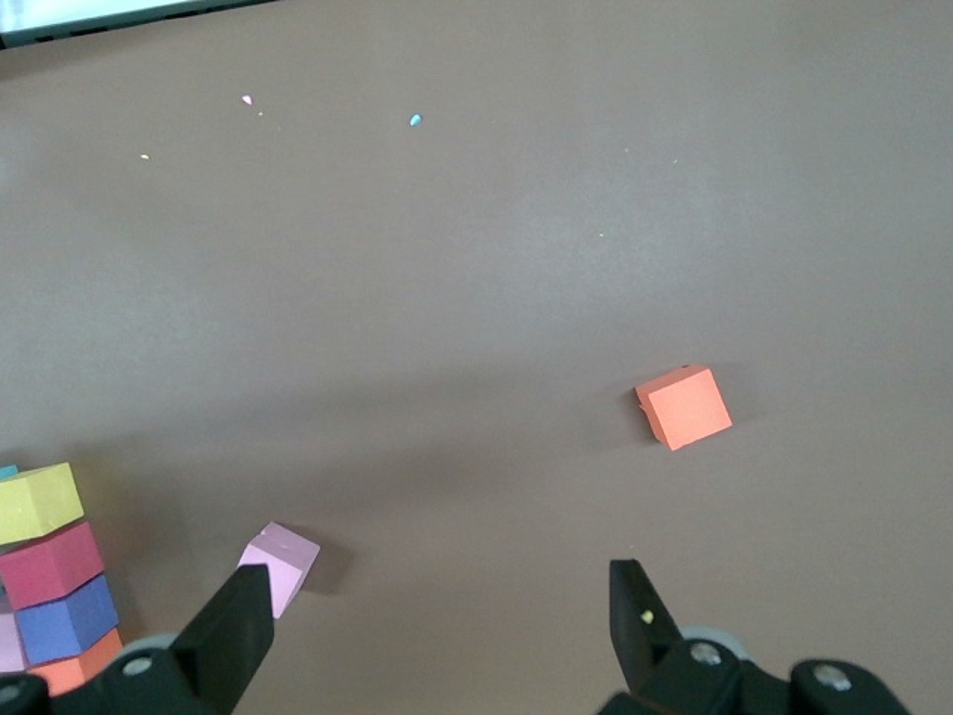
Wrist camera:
### Robot self-check: advance 8 in in gripper direction; still short of the orange block at pixel column 682, row 405? (yes/no)
yes

### how far left-right is the orange block at pixel column 682, row 405 relative to the hand
[inches]
right 8.0 in

